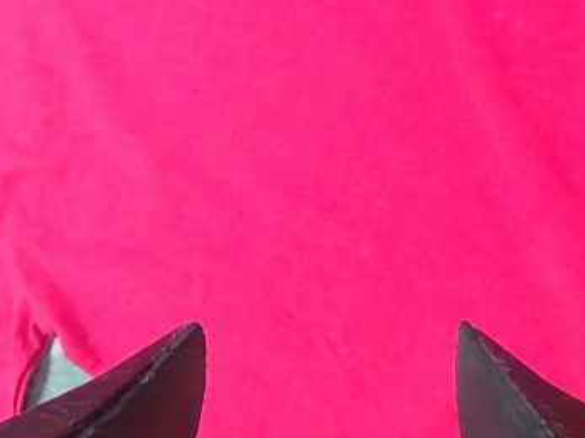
the red cloth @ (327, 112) depth along approach from fingertips: 13.3 centimeters
